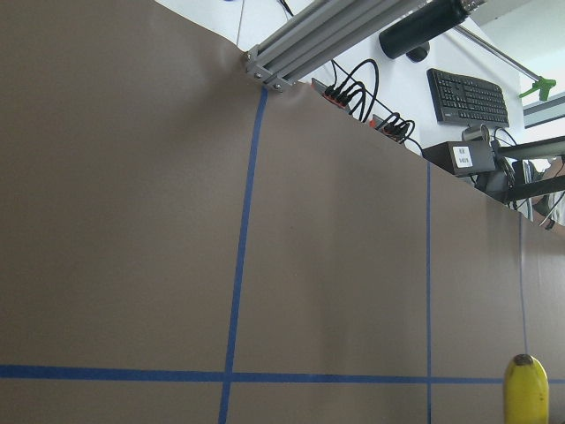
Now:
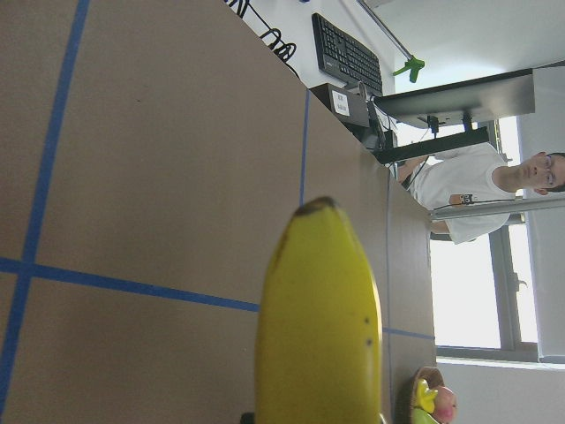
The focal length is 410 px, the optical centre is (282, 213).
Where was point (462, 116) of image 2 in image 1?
out of view
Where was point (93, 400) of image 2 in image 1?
out of view
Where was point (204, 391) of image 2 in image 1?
out of view
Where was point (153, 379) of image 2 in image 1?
out of view
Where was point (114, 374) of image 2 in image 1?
out of view
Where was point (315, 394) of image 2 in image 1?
out of view
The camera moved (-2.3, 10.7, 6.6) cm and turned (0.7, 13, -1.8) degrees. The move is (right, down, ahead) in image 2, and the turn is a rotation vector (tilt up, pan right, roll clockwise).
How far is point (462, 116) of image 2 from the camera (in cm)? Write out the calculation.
Match in image 1: out of view, so can't triangulate
Depth ≈ 97.2 cm
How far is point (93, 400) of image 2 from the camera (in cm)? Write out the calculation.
Match in image 1: out of view, so can't triangulate
Depth ≈ 31.9 cm
